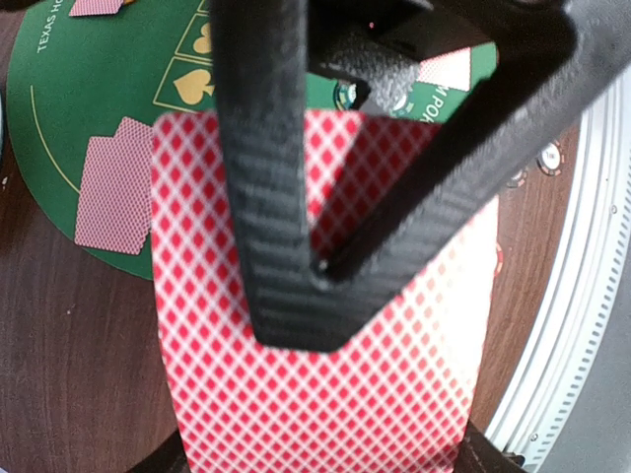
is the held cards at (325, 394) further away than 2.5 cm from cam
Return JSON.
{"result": true}
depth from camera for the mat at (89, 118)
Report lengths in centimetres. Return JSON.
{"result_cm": 21.3}
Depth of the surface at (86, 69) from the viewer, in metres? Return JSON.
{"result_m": 0.208}
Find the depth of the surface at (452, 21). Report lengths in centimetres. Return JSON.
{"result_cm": 6.4}
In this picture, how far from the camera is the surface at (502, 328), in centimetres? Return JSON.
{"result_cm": 27.0}
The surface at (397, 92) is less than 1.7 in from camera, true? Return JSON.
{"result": false}
